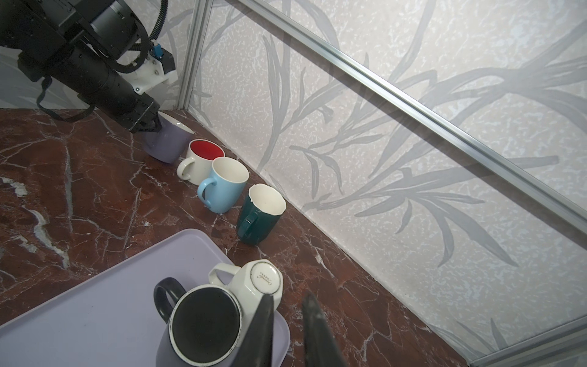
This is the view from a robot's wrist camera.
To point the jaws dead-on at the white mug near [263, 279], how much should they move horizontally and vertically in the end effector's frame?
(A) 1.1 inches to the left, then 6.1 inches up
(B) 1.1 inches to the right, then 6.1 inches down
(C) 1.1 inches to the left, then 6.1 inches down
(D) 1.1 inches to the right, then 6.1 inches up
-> C
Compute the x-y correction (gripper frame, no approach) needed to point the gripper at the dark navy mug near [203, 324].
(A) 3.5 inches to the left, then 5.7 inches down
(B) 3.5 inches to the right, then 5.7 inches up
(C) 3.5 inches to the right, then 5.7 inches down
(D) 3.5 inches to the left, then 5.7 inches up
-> A
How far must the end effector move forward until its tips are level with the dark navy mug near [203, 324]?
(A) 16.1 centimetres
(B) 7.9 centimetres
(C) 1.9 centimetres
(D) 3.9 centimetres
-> B
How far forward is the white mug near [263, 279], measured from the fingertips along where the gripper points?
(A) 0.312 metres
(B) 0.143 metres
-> B
